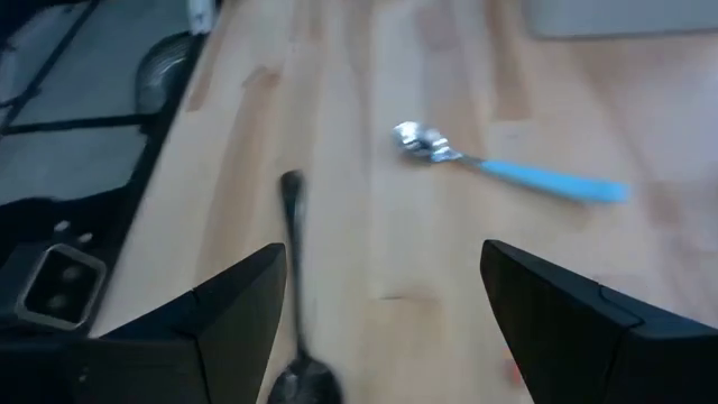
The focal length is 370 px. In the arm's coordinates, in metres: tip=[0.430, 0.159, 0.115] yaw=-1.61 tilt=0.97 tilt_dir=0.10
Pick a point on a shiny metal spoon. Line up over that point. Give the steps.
Shiny metal spoon: at (422, 141)
Spot straight below the gripper: (417, 350)
Gap right in the picture ~ 0.017 m
Gap up in the picture ~ 0.145 m
Picture right, in the arm's axes = (cos(yaw), sin(yaw)) = (cos(-1.61), sin(-1.61)) = (-0.039, -0.999)
Picture up, in the arm's axes = (-sin(yaw), cos(yaw)) = (0.999, -0.039)
Move = gap right * picture right + gap up * picture up = 0.017 * (-0.039, -0.999) + 0.145 * (0.999, -0.039) = (0.144, -0.023) m
Goal = tip + move = (0.430, 0.159) + (0.144, -0.023) = (0.574, 0.136) m
Distance to move = sqrt(0.144**2 + (-0.023)**2) = 0.146 m
Already lined up (within 0.02 m)? 0.146 >= 0.02, so no
